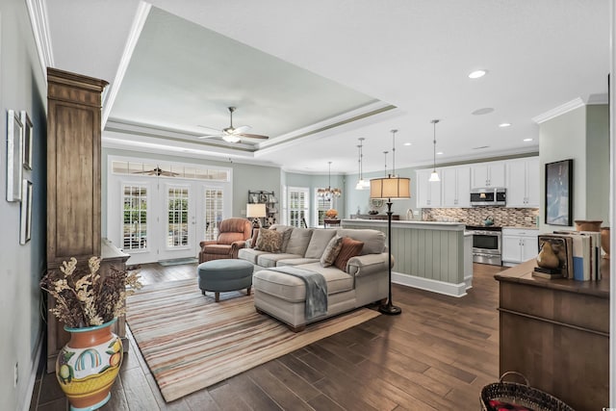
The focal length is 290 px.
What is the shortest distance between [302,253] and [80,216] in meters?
3.03

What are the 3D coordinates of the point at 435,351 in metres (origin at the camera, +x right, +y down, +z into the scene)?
(1.13, 1.29, 2.58)

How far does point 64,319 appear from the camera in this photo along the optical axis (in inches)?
71.2

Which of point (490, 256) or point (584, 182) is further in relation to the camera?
point (490, 256)

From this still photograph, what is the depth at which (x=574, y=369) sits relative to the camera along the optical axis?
1.38 m

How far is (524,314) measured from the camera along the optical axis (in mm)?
1557

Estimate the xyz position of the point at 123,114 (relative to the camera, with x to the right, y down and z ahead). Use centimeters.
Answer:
(-318, -158, 504)

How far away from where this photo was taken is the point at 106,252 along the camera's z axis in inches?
110

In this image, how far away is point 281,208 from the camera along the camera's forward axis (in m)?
9.48

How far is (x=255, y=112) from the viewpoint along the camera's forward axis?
4844mm

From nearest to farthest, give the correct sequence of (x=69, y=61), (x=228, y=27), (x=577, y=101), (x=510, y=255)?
(x=228, y=27) → (x=69, y=61) → (x=577, y=101) → (x=510, y=255)

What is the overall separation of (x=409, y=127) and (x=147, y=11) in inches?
154

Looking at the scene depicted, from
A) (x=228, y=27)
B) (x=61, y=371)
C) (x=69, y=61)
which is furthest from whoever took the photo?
(x=69, y=61)

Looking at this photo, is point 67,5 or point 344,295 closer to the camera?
point 67,5

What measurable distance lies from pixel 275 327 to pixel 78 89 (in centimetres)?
280

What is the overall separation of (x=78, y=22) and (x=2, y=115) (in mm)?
1333

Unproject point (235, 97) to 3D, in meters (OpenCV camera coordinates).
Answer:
(-1.05, -1.56, 4.22)

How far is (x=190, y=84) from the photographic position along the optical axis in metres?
3.79

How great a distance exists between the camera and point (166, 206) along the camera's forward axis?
22.1ft

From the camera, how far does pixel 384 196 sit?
3.59 meters

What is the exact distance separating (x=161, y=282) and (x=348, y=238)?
10.6 feet

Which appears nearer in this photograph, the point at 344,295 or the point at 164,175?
the point at 344,295

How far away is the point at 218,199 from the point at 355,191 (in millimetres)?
5034
